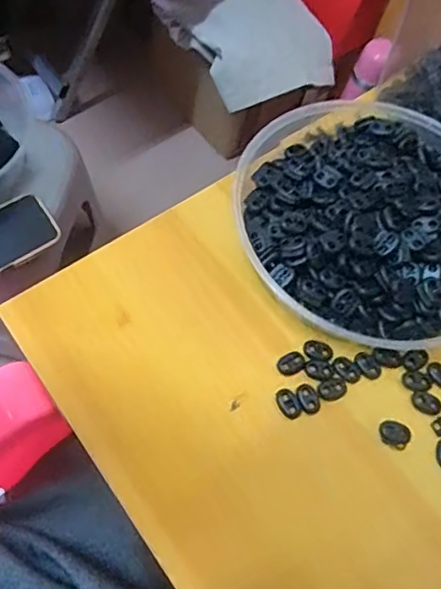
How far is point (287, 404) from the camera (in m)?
0.406
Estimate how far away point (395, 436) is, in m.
0.401
